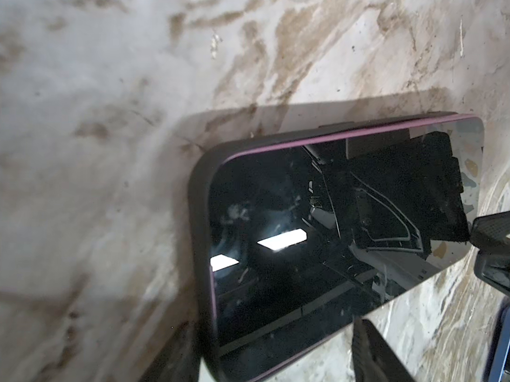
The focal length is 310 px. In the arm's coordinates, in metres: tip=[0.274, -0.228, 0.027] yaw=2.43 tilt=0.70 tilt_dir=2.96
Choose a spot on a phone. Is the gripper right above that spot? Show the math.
Phone: pixel (330, 214)
Spot straight below the gripper: (264, 333)
Error right in the image ~ 0.028 m
Error up in the image ~ 0.031 m
Image right, in the arm's axes = (cos(yaw), sin(yaw)) = (cos(2.43), sin(2.43)) = (-0.757, 0.653)
Image up, in the arm's axes = (-sin(yaw), cos(yaw)) = (-0.653, -0.757)
Move = error right * image right + error up * image up = 0.028 * (-0.757, 0.653) + 0.031 * (-0.653, -0.757) = (-0.041, -0.005) m
Target = tip + move = (0.274, -0.228) + (-0.041, -0.005) = (0.233, -0.233) m
Length of the move = sqrt((-0.041)**2 + (-0.005)**2) = 0.041 m
Lined up (within 0.02 m)? 0.041 >= 0.02, so no
